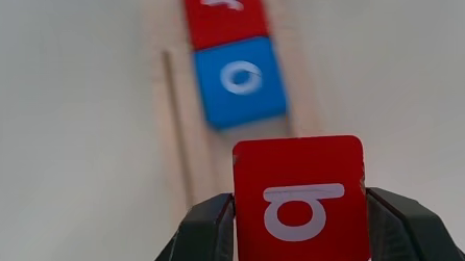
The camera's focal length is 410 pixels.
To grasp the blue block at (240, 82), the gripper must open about four centimetres.
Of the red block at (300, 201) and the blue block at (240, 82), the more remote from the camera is the blue block.
